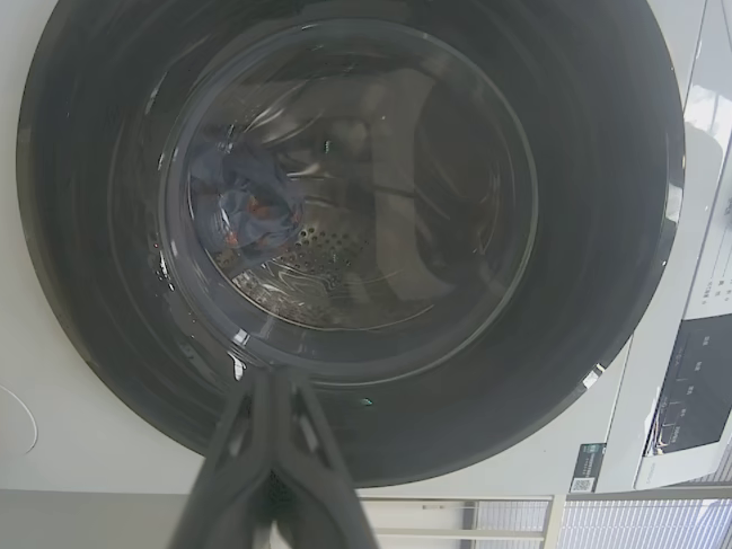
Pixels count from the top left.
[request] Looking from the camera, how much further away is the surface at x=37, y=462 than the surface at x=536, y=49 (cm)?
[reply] roughly 17.0cm
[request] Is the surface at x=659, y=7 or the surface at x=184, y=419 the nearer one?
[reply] the surface at x=659, y=7
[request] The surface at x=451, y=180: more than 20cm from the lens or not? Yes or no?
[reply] yes
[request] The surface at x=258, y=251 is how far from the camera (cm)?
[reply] roughly 51.9cm
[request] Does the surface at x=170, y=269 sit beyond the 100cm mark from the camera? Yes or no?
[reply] no
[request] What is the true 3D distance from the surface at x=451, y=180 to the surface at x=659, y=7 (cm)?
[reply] roughly 16.8cm
